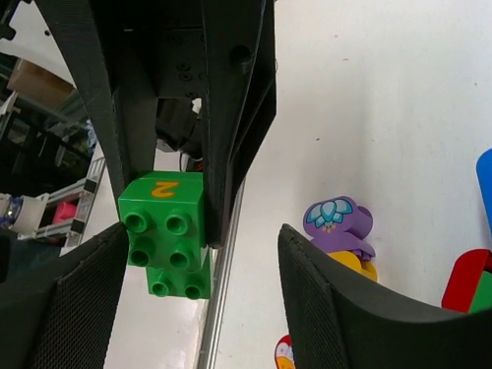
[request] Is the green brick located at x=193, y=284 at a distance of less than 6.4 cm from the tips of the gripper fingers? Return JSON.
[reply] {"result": true}
